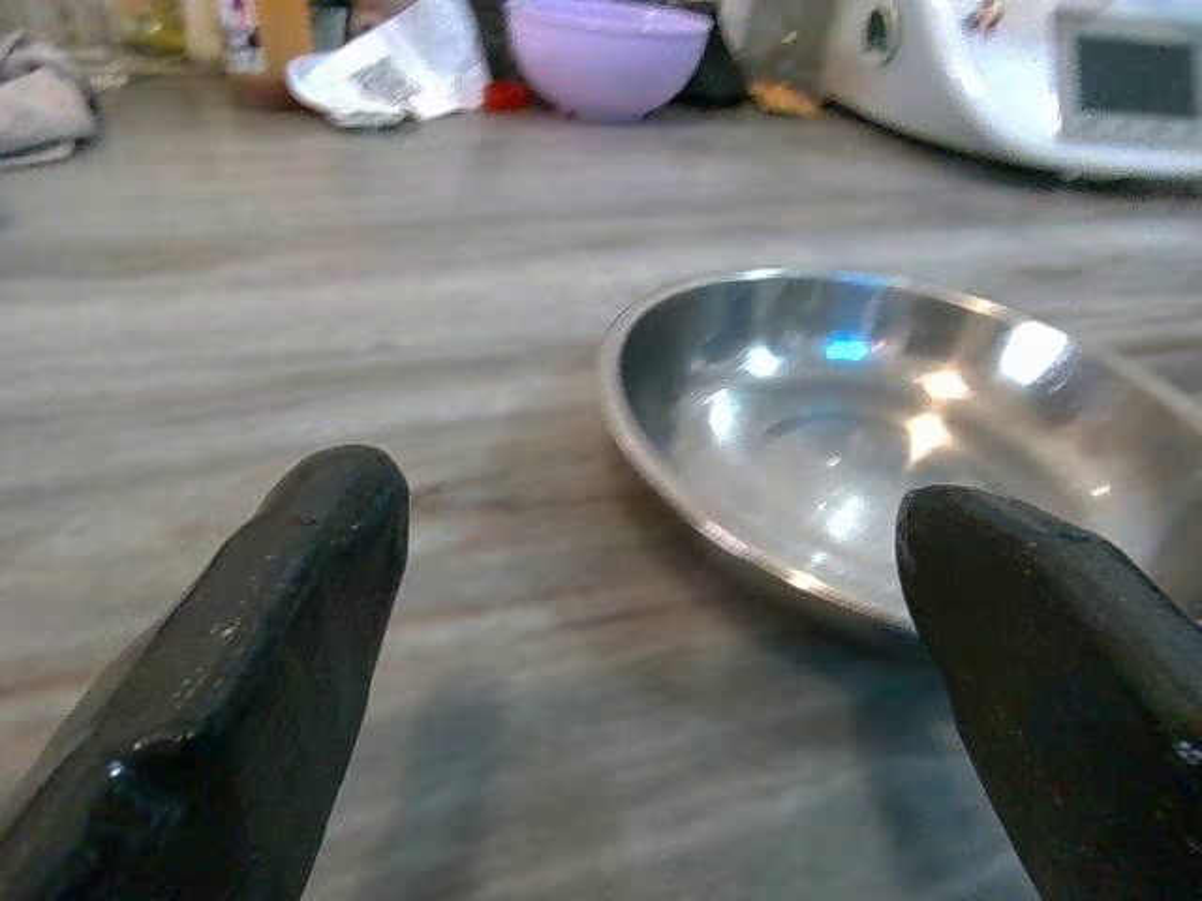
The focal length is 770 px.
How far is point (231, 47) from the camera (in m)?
0.446
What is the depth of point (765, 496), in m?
0.194
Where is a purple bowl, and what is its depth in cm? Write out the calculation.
Position in the image: (607, 61)
Edges: (517, 61), (699, 61)
Apparent size = 699 - 517 = 182 px
True size ≈ 12.1 cm
Depth = focal length · true size / apparent size = 770 · 12.1 / 182 = 51.2 cm
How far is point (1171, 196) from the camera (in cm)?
49.9
